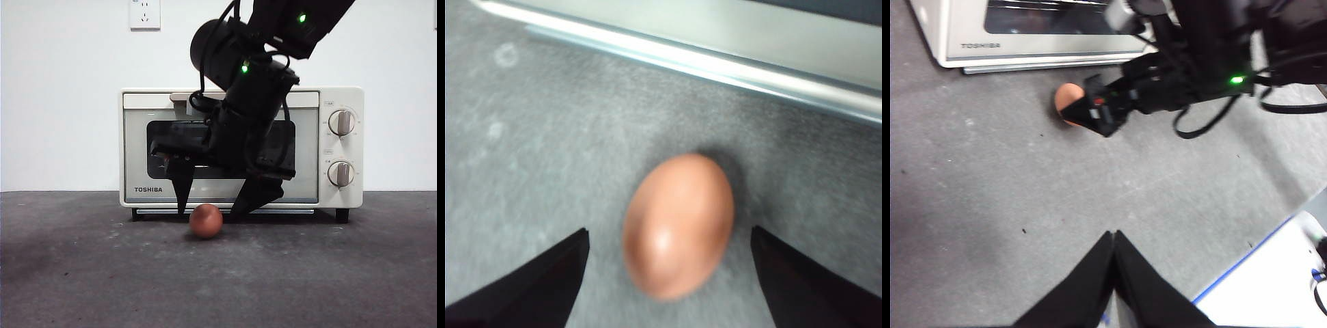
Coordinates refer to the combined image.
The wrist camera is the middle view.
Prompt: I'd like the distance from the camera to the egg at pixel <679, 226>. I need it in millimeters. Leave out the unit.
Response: 118

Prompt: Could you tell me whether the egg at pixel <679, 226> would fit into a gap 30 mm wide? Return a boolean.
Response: false

